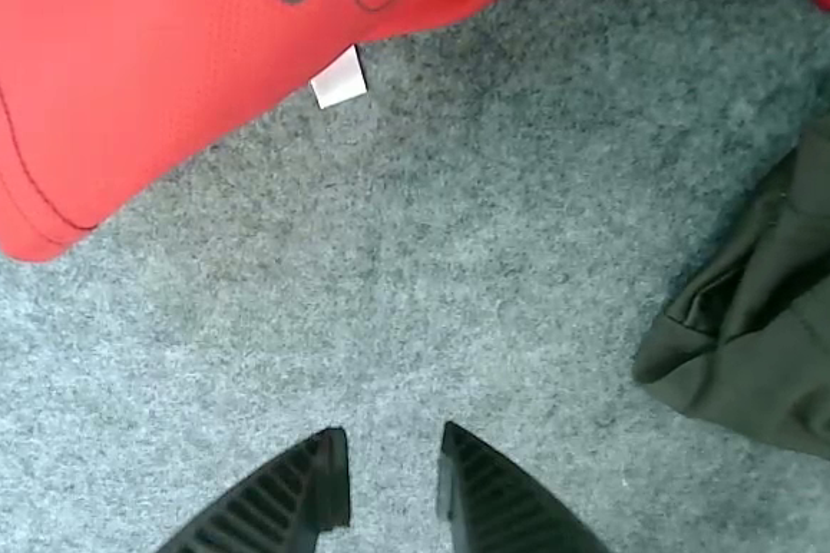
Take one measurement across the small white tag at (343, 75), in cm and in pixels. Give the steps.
Actual size ~ 1.5 cm
Endpoints: (311, 87), (362, 68)
Size in the image = sqrt((362 - 311)**2 + (87 - 68)**2) = 54 px
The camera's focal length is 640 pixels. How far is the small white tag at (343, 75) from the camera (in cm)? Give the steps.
Depth = focal length * actual size / size in the image = 640 * 1.5 / 54 = 17.8 cm
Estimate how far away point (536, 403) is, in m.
0.218
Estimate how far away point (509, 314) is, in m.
0.206
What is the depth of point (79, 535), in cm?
23.6
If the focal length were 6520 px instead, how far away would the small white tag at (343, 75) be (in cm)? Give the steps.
Depth = focal length * actual size / size in the image = 6520 * 1.5 / 54 = 181.1 cm
